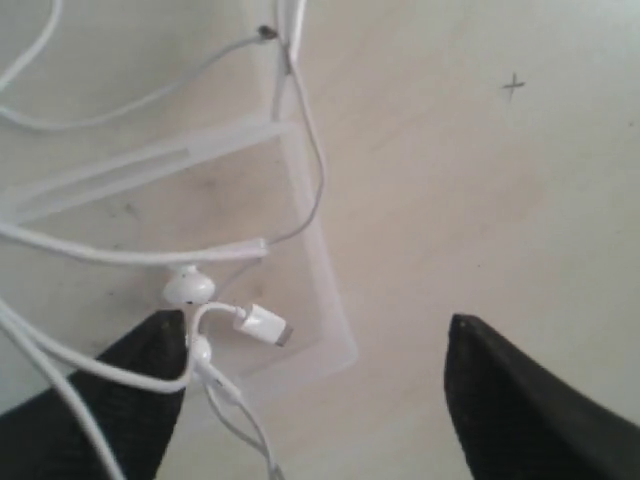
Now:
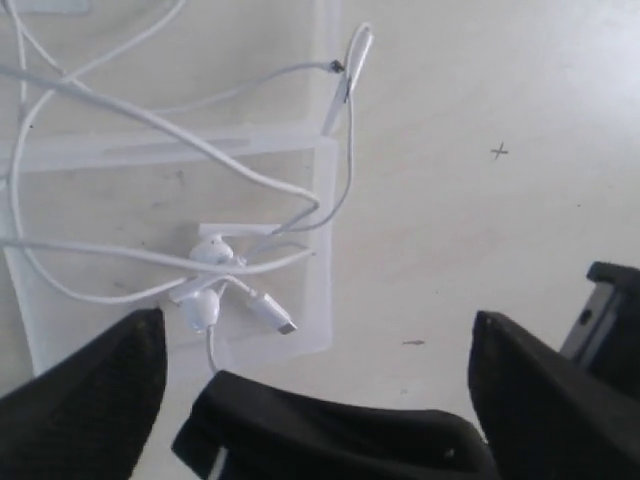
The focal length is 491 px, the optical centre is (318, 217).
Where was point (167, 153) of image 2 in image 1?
[104, 185]
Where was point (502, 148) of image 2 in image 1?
[516, 80]
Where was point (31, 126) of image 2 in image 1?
out of view
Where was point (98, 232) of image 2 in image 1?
[53, 293]
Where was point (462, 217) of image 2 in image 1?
[485, 175]
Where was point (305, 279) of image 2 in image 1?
[314, 289]
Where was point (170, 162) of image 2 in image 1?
[111, 195]
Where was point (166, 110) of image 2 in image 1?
[87, 136]
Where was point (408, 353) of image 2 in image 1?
hidden
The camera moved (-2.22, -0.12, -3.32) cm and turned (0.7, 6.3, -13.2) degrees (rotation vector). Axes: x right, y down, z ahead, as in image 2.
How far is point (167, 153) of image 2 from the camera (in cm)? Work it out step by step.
Same point in image 1: (104, 185)
Lens distortion: small
With the camera's turn undone = (104, 185) rotated by (-0.7, -6.3, 13.2) degrees = (50, 132)
Parallax in x = 50 - 167 = -117 px
Pixels from centre = 50 - 318 = -268 px
Depth = (focal length × move right - pixels from centre × move ahead) / parallax = (491 × (-2.22) - (-268) × (-3.32)) / (-117) = (-1090.02 - 889.76) / (-117) = -1979.78 / (-117) = 16.9 cm
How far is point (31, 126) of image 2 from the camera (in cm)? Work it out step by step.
Same point in image 1: out of view, so can't triangulate
Depth by eye ≈ 15.3 cm
